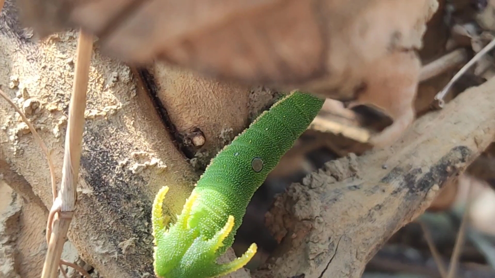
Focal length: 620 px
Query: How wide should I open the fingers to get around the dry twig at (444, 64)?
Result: about 0.3 centimeters
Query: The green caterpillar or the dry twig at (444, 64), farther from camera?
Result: the dry twig
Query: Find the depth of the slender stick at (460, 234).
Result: about 12.7 centimeters
